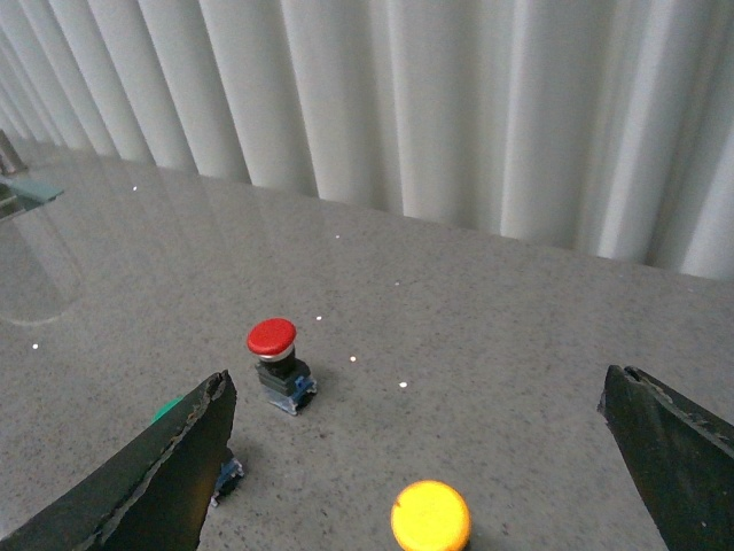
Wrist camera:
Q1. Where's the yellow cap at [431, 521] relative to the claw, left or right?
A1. right

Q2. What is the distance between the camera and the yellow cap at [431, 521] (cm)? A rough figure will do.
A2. 22

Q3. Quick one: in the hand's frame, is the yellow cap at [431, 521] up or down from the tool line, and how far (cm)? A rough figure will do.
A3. 14 down

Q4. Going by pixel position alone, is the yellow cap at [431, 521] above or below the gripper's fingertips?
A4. below

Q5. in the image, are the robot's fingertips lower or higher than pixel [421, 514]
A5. higher

